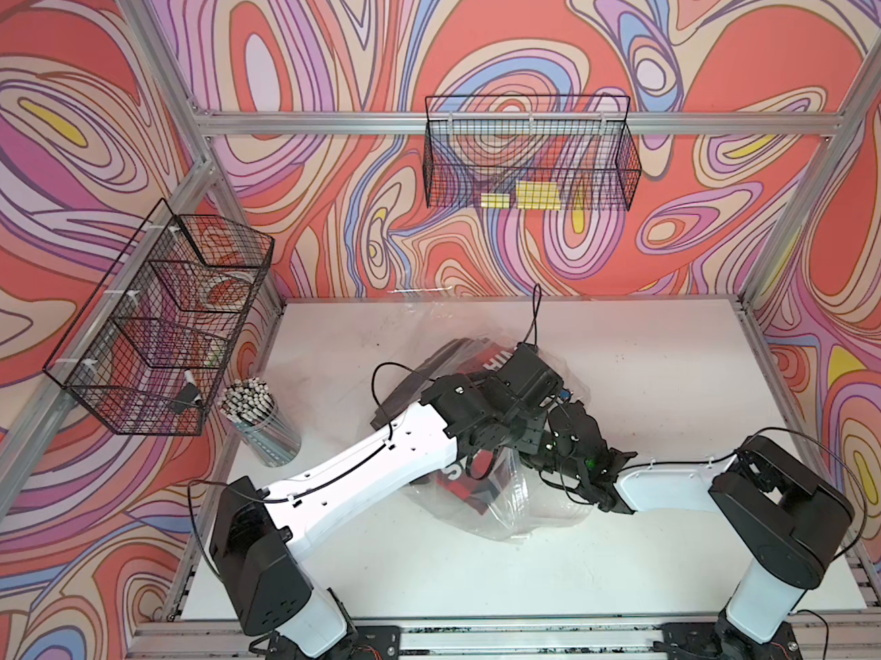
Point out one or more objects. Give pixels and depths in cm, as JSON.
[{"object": "yellow sticky note pads", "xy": [527, 197], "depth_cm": 84.7}]
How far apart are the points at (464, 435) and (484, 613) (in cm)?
44.5
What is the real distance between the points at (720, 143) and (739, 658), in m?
0.887
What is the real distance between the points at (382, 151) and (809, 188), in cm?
87.1
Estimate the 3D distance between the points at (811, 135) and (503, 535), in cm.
92.3
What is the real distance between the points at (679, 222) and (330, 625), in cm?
102.2
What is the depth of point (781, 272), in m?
1.148
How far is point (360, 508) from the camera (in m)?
0.463
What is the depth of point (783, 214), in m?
1.085
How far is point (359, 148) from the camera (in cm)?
97.5
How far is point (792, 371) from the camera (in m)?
1.104
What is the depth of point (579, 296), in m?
1.262
